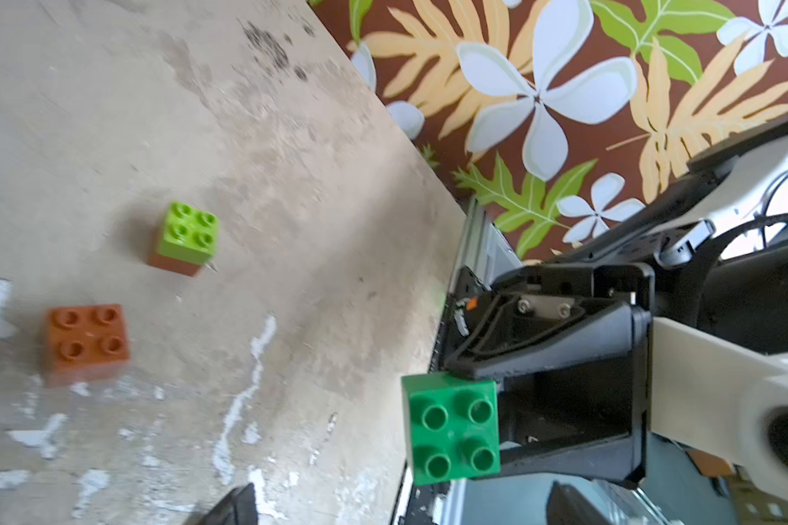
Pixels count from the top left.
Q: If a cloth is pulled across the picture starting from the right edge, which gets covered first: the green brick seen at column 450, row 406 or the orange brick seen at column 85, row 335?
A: the green brick
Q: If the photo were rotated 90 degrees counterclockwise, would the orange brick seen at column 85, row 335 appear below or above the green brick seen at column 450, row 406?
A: below
